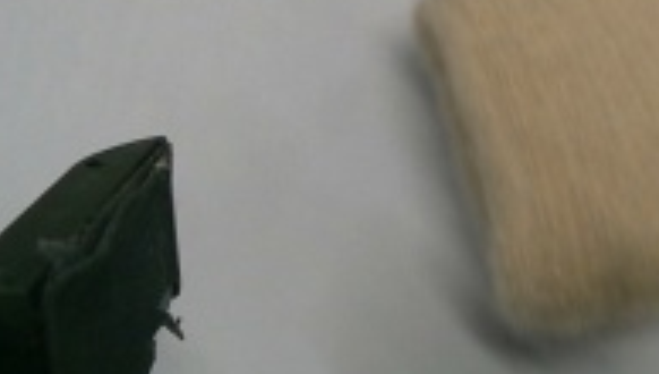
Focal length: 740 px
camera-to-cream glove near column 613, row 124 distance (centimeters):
12.6
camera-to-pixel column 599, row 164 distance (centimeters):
12.2
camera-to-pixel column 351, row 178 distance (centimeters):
14.8
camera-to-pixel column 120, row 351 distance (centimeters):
7.8
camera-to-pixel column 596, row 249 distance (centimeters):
11.6
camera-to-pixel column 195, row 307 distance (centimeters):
13.8
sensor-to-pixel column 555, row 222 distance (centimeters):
11.8
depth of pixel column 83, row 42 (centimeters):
16.9
